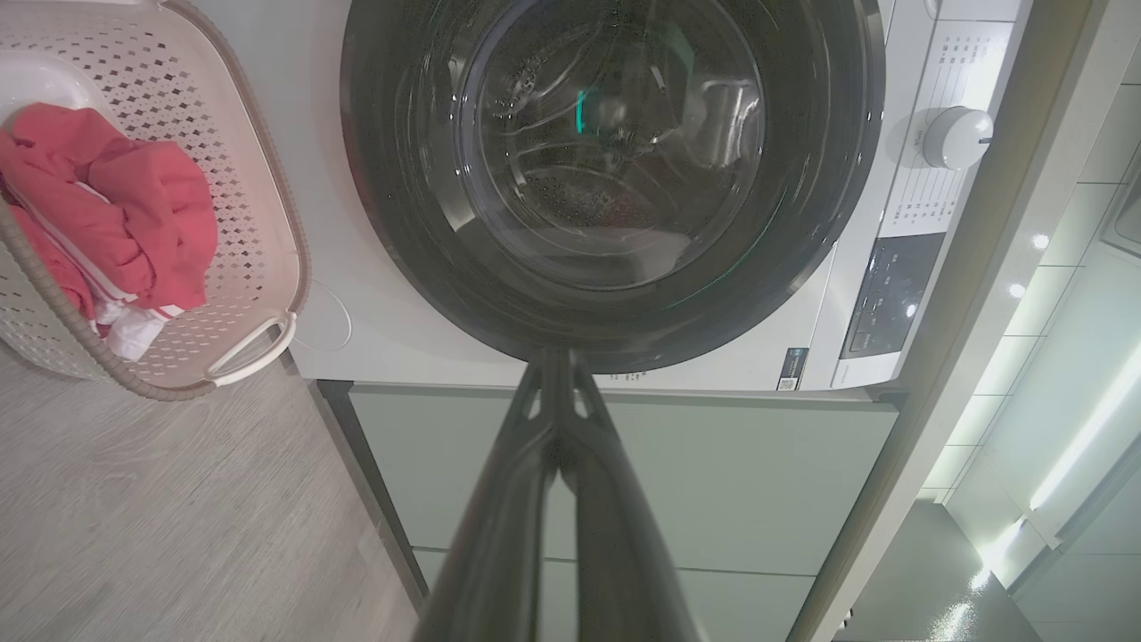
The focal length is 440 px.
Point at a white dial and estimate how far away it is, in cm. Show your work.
Position in the image: (954, 138)
Endpoints: (950, 170), (962, 106)
Size in pixels = sqrt((962 - 950)^2 + (170 - 106)^2) = 65 px
True size: about 5.7 cm
Distance from the camera = focal length * true size / size in pixels = 440 * 5.7 / 65 = 38.6 cm
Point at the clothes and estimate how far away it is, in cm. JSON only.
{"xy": [117, 215], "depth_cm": 32.5}
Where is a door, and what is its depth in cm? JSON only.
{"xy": [616, 170], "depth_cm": 48.0}
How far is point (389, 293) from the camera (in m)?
0.56
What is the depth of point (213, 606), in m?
0.53
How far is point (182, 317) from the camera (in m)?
0.45
